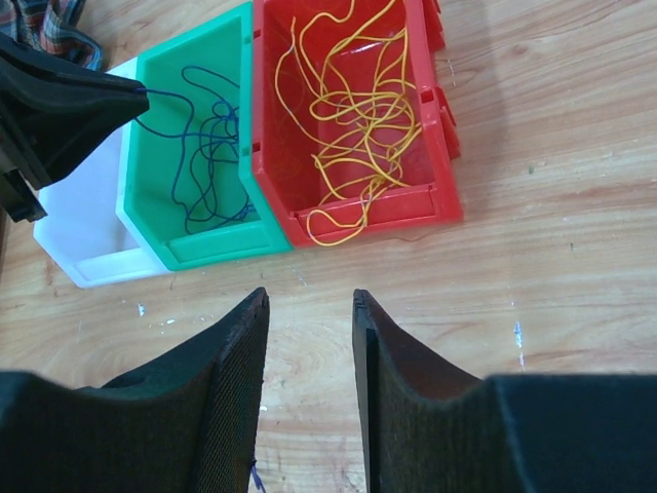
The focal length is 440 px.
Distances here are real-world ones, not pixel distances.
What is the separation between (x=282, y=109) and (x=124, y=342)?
0.899 ft

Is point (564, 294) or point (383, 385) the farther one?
point (564, 294)

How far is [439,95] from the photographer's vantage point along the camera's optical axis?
24.4 cm

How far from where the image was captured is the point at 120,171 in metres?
0.350

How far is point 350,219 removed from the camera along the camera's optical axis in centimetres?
29.0

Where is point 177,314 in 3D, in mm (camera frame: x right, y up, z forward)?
(-136, -61, 398)

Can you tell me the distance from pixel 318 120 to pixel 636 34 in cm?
21.8

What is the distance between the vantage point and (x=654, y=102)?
10.08 inches

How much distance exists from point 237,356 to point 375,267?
22.4cm

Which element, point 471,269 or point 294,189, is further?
point 294,189

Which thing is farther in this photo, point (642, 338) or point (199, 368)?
point (642, 338)

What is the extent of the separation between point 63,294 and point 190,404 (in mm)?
497

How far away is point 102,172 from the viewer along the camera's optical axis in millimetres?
453

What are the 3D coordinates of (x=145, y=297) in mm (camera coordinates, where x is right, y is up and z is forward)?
(-175, -49, 422)

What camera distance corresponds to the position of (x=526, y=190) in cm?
28.0

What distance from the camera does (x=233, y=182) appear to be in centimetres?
39.2

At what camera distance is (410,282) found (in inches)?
11.93
